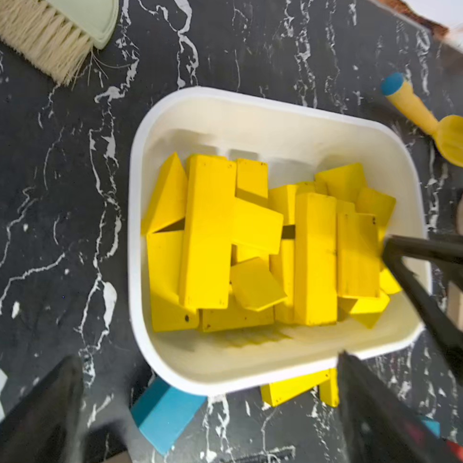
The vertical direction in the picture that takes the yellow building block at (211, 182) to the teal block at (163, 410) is down.
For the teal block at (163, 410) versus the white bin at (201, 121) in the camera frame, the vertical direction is down.
